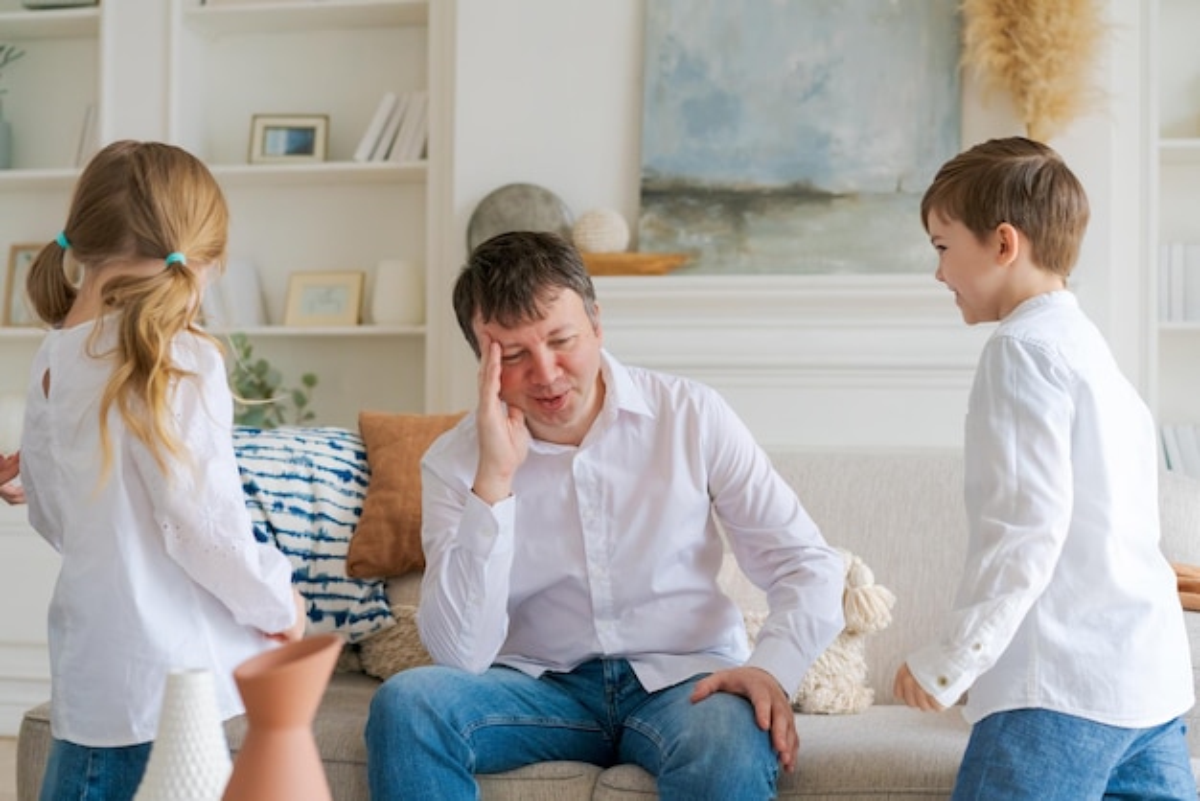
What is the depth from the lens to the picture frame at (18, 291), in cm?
460.5
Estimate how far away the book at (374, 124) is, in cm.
433.6
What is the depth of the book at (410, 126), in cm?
434.4
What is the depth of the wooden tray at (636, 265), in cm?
385.0
